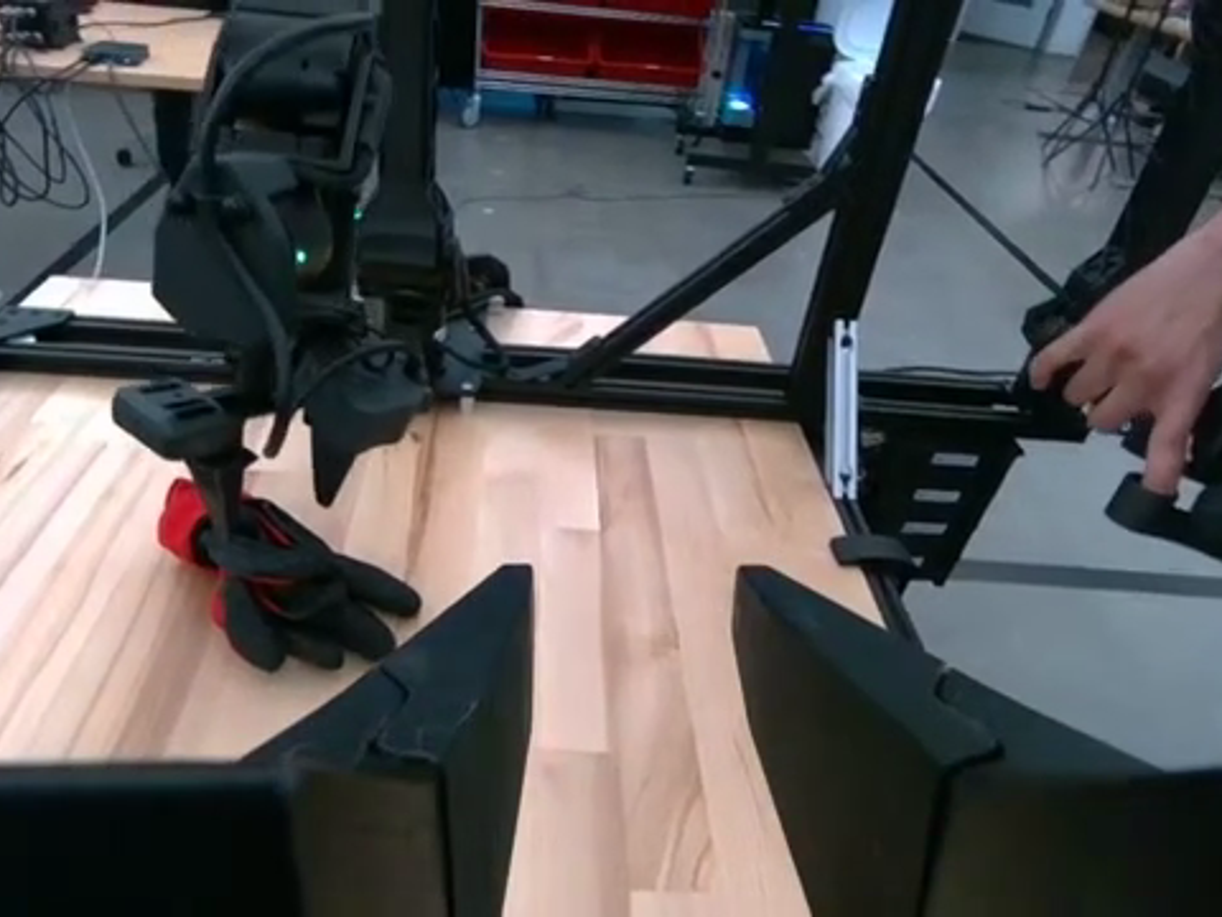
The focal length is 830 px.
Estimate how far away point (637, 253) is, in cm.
321.8
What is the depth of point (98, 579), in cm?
53.7
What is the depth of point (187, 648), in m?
0.50
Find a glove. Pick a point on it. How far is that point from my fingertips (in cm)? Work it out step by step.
Where the fingertips would meet: pixel (640, 610), depth ≈ 11.0 cm
Glove: pixel (299, 597), depth ≈ 48.8 cm
Ahead = object depth - fingertip depth = 48.8 - 11.0 = 37.8 cm
Right of the fingertips ≈ -16.7 cm
Down from the fingertips ≈ 5.9 cm
Distance = √(ahead² + right² + down²) = √(37.8² + (-16.7)² + 5.9²) = 41.7 cm
